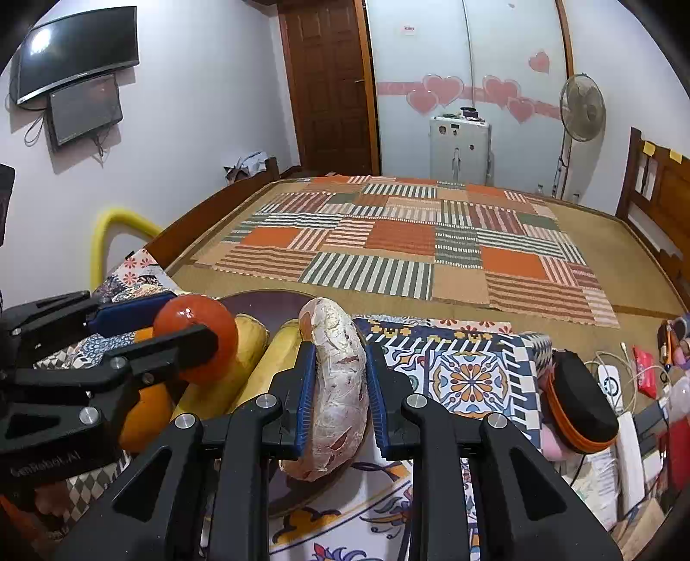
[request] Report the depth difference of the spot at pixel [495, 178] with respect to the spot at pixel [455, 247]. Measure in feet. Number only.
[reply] 3.1
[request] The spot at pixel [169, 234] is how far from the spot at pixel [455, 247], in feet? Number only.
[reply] 2.8
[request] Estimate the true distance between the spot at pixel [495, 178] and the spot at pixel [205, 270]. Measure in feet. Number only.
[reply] 6.4
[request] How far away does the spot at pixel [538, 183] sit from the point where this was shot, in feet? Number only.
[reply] 4.8
